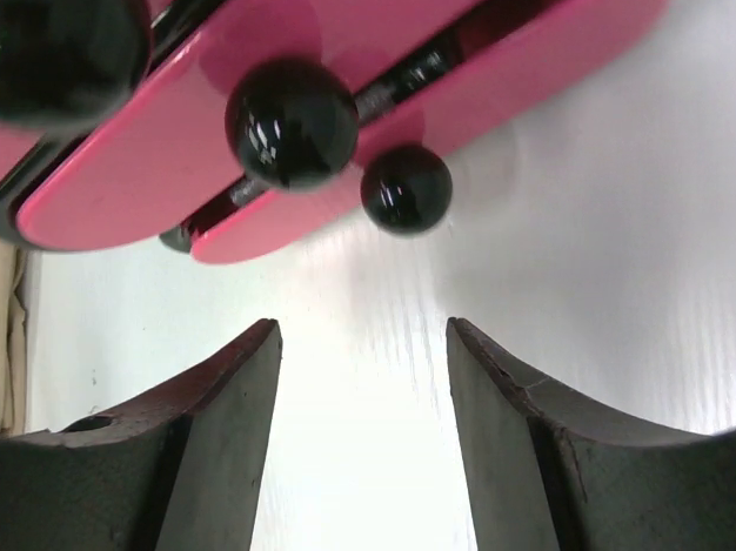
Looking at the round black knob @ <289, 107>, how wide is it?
2.9 cm
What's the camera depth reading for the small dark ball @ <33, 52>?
The depth is 6.4 cm.
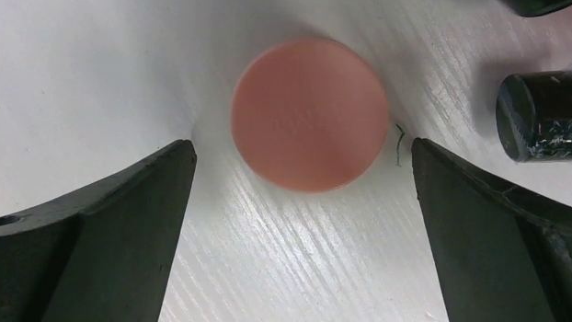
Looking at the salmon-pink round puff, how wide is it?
5.4 cm
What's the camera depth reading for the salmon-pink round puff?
The depth is 13.6 cm.
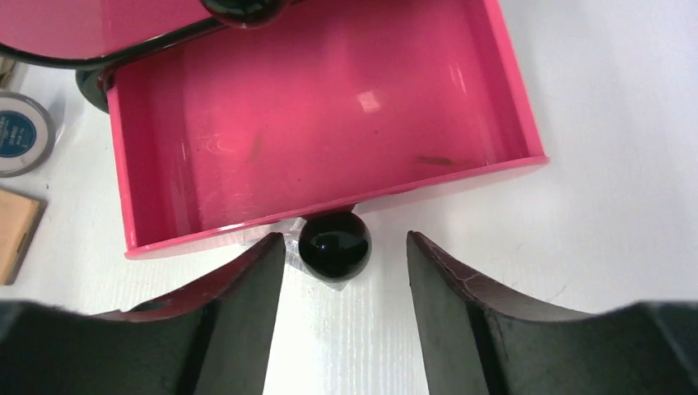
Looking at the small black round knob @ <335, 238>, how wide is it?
2.9 cm
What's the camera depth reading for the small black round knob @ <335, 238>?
The depth is 14.4 cm.
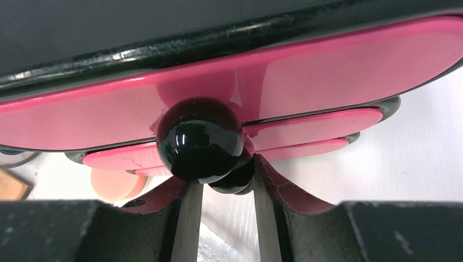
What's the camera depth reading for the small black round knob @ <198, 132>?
The depth is 7.6 cm.
